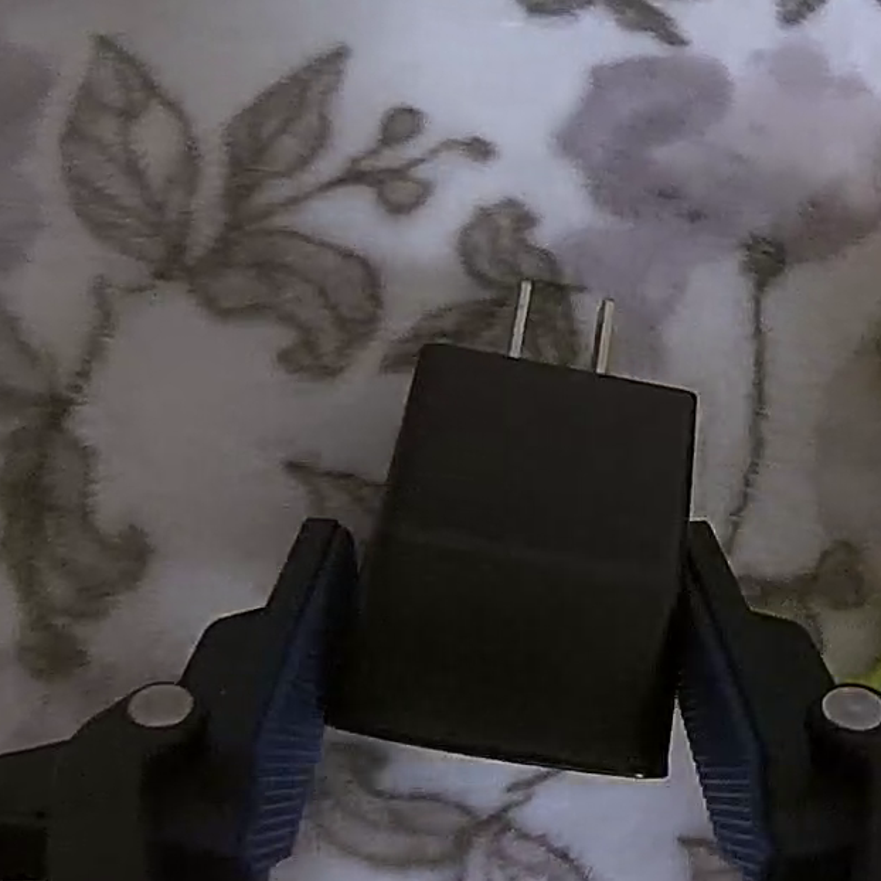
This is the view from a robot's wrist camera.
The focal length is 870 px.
(1) To grasp the black plug adapter, what opening width is needed? Say it as you would aloud.
Solution: Thirty-seven millimetres.
